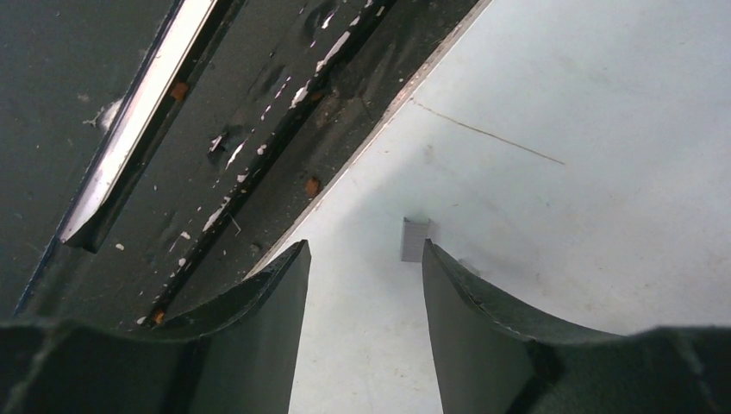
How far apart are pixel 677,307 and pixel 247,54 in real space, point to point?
about 0.248 m

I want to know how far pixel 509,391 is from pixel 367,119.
about 0.144 m

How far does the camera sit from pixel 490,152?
about 0.167 m

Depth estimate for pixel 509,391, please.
about 0.060 m

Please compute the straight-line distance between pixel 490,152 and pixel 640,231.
about 0.087 m

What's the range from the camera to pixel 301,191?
about 0.199 m

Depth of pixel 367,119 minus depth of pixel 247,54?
about 0.028 m

